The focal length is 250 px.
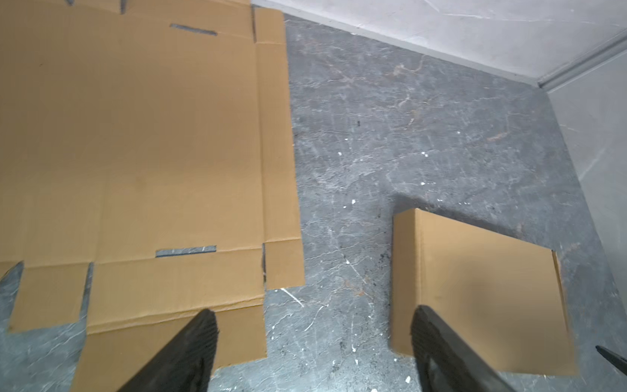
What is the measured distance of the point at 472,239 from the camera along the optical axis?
1.194ft

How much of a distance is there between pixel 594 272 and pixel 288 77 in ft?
2.332

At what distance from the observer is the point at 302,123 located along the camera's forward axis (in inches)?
14.12

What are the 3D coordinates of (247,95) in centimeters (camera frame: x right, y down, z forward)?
(-9.0, -12.8, 33.7)

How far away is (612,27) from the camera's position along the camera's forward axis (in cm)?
52.1

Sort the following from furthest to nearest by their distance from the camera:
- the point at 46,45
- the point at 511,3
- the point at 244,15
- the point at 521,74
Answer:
the point at 521,74 > the point at 511,3 > the point at 244,15 > the point at 46,45

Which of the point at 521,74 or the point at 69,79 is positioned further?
the point at 521,74

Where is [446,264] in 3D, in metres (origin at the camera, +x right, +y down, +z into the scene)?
(0.175, 0.083, 0.336)

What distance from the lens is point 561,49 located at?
22.51 inches

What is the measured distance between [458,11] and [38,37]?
0.627m

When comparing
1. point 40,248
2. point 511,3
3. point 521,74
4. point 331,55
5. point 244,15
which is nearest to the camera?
point 40,248

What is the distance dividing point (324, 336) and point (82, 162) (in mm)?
314

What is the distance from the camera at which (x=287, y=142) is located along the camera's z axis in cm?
34.1

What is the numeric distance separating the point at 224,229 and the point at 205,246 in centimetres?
2.5

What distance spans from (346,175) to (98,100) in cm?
30.8

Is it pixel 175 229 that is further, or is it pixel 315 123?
pixel 315 123

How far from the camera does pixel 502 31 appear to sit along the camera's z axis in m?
0.510

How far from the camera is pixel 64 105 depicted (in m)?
0.262

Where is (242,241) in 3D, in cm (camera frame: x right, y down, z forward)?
(-8.2, 4.8, 29.5)

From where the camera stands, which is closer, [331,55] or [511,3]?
[331,55]

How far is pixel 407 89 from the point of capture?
1.490 feet

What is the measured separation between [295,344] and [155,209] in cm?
20.6

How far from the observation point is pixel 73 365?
0.227m
